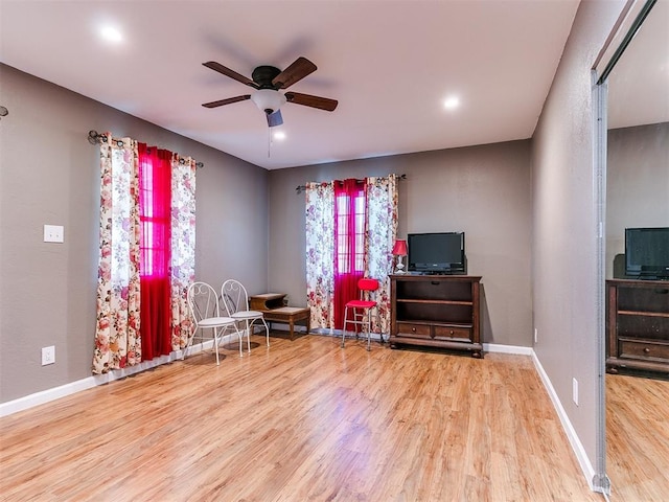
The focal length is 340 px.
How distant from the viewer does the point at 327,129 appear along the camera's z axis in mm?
3785

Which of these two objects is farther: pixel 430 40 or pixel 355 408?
pixel 355 408

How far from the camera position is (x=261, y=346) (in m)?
4.49

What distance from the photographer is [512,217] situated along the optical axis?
4199mm

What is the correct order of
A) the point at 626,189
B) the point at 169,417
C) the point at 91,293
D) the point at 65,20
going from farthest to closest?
1. the point at 91,293
2. the point at 169,417
3. the point at 65,20
4. the point at 626,189

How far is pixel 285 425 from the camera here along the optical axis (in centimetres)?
238

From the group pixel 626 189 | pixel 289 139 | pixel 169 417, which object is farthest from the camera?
pixel 289 139

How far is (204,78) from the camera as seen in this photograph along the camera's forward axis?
2.71 meters

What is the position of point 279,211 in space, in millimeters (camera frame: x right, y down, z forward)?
(-899, -642, 5555)

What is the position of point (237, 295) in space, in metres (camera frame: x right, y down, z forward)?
(-1.39, 0.64, 4.88)

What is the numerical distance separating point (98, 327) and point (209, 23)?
8.85 ft

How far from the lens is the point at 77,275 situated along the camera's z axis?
9.77ft

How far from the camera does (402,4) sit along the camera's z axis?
190 cm

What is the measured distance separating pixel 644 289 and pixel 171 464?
2423 millimetres

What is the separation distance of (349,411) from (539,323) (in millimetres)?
2213

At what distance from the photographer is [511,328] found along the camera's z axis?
4188mm

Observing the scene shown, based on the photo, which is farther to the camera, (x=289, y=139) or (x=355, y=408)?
(x=289, y=139)

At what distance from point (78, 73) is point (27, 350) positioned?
2.20 metres

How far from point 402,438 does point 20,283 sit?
3.04 m

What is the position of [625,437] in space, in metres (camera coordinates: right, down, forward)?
(1.24, 0.79, 1.44)

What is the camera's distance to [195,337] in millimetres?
4184

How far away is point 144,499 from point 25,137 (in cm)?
276

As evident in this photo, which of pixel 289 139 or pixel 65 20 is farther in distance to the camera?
pixel 289 139
